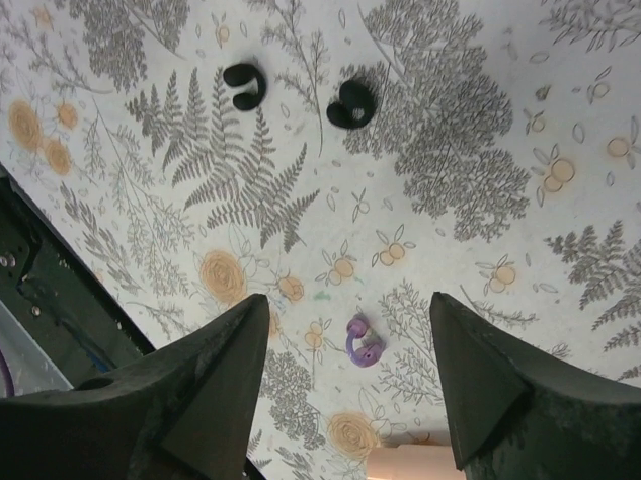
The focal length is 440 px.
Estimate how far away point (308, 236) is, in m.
0.275
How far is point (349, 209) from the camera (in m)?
0.258
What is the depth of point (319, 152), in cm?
25.5
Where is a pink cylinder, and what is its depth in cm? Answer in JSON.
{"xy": [411, 465], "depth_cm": 26.9}
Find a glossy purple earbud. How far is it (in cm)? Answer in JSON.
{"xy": [367, 354], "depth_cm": 26.7}
